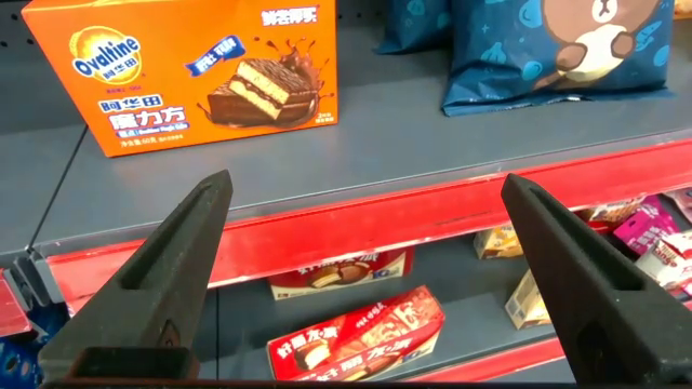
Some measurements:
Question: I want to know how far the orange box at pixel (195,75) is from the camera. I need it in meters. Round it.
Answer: 0.24 m

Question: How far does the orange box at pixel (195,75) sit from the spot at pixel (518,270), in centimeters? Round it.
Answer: 68 cm

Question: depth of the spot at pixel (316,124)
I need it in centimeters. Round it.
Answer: 29 cm

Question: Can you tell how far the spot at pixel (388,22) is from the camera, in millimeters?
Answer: 447 mm

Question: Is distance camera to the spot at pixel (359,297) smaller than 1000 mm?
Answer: yes

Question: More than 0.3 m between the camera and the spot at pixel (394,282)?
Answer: yes

